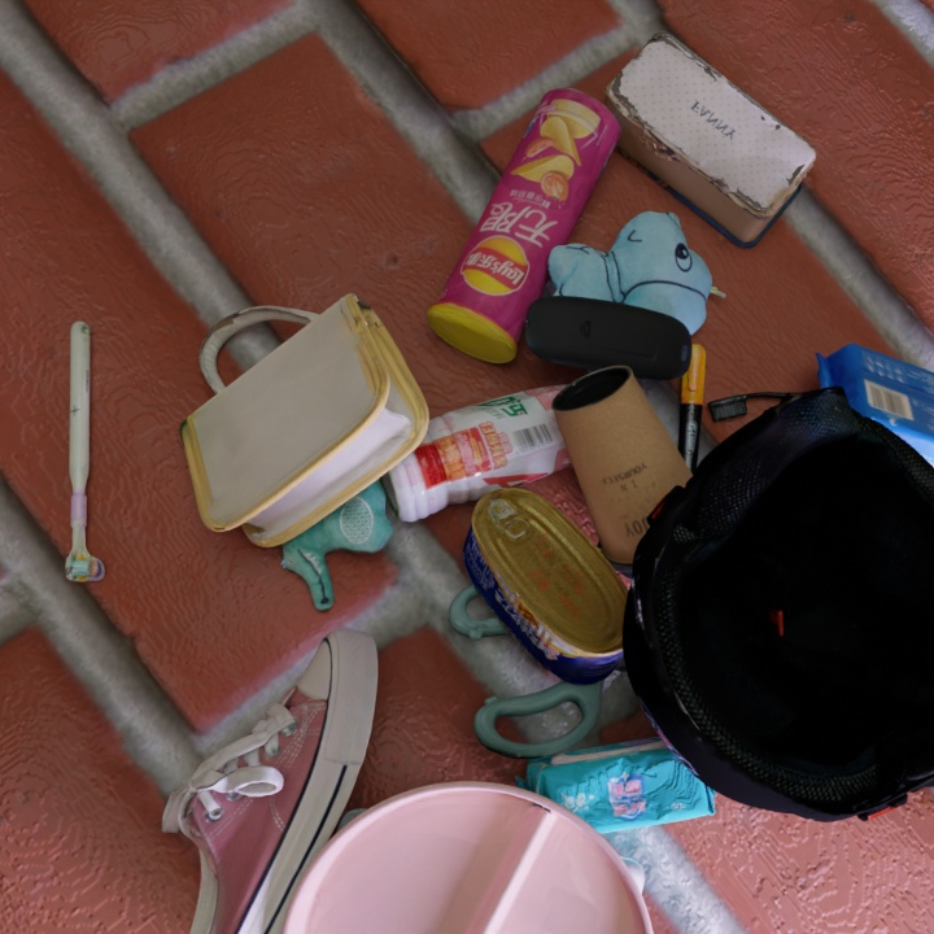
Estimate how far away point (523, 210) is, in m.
0.874
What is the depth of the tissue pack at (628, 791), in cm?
80.0
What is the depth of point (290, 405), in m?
0.795
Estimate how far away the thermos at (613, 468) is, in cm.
83.8
